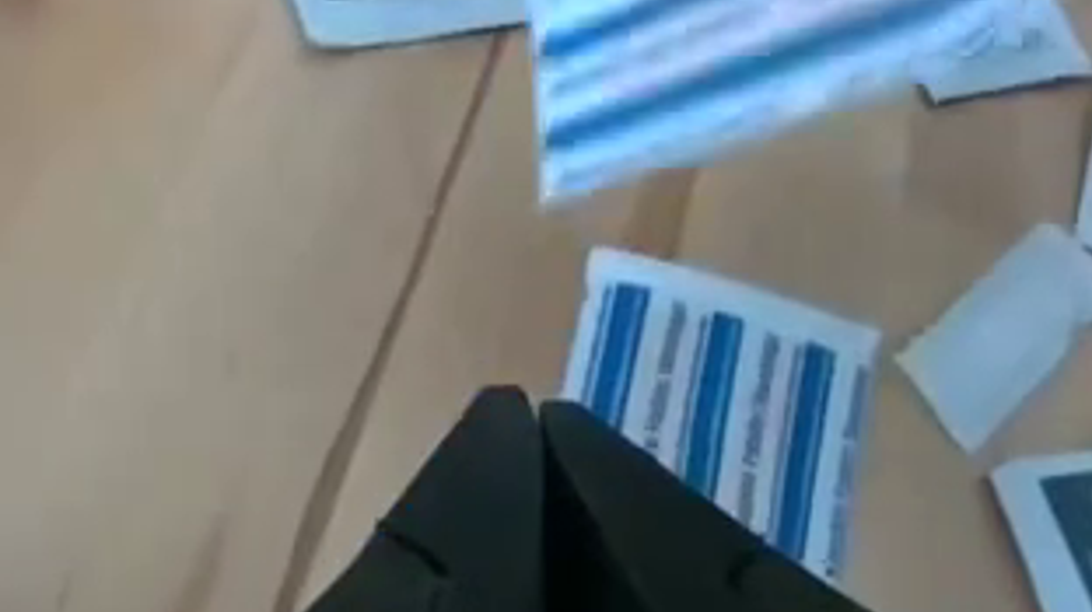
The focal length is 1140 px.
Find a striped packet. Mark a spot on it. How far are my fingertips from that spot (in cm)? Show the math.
Where the fingertips would meet: at (549, 445), depth ≈ 11.0 cm
Striped packet: at (719, 372), depth ≈ 20.0 cm
Ahead = object depth - fingertip depth = 20.0 - 11.0 = 9.0 cm
Right of the fingertips ≈ 3.8 cm
Down from the fingertips ≈ 0.3 cm
Distance = sqrt(ahead^2 + right^2 + down^2) = sqrt(9.0^2 + 3.8^2 + 0.3^2) = 9.8 cm
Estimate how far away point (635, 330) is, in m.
0.199
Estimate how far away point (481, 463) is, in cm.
8.9
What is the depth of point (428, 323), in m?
0.189
